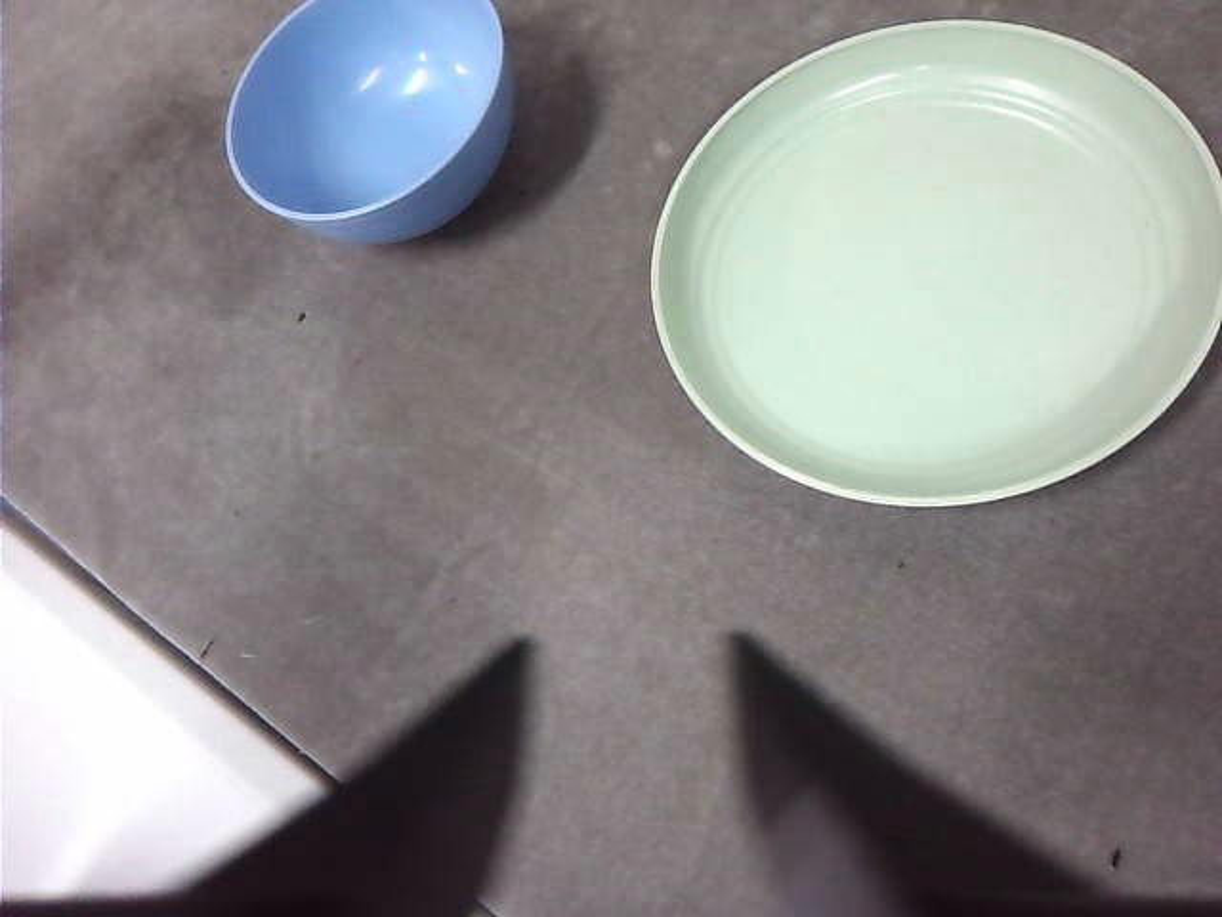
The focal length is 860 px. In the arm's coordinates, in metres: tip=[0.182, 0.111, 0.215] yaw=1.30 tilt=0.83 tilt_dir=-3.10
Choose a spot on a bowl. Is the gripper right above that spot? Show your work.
Bowl: pixel (371, 113)
Where the gripper would land: (802, 761)
Error right in the picture: about -0.187 m
Error up in the picture: about 0.305 m
Picture right, in the arm's axes = (cos(yaw), sin(yaw)) = (cos(1.30), sin(1.30)) = (0.267, 0.964)
Picture up, in the arm's axes = (-sin(yaw), cos(yaw)) = (-0.964, 0.267)
Move = error right * picture right + error up * picture up = -0.187 * (0.267, 0.964) + 0.305 * (-0.964, 0.267) = (-0.344, -0.099) m
Target = tip + move = (0.182, 0.111) + (-0.344, -0.099) = (-0.162, 0.012) m
Length of the move = sqrt((-0.344)^2 + (-0.099)^2) = 0.358 m
Lined up (within 0.02 m)? 0.358 >= 0.02, so no
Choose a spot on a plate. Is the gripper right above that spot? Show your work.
Plate: pixel (942, 256)
Where the gripper would land: (802, 761)
Error right in the picture: about 0.069 m
Error up in the picture: about 0.183 m
Picture right, in the arm's axes = (cos(yaw), sin(yaw)) = (cos(1.30), sin(1.30)) = (0.267, 0.964)
Picture up, in the arm's axes = (-sin(yaw), cos(yaw)) = (-0.964, 0.267)
Move = error right * picture right + error up * picture up = 0.069 * (0.267, 0.964) + 0.183 * (-0.964, 0.267) = (-0.158, 0.115) m
Target = tip + move = (0.182, 0.111) + (-0.158, 0.115) = (0.024, 0.226) m
Length of the move = sqrt((-0.158)^2 + 0.115^2) = 0.195 m
Lined up (within 0.02 m)? 0.195 >= 0.02, so no
